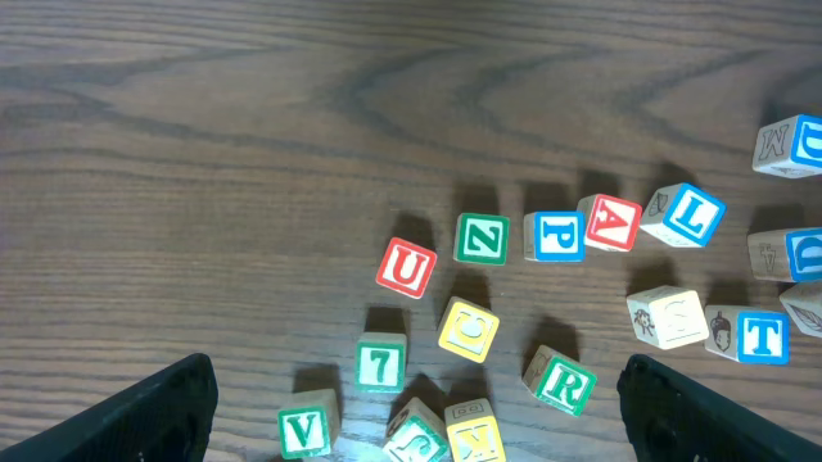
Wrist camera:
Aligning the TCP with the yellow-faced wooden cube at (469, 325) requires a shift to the right.
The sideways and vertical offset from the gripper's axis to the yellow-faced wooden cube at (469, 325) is 0.03 meters to the right and 0.09 meters down.
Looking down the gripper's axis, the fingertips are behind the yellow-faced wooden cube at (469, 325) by 0.13 meters.
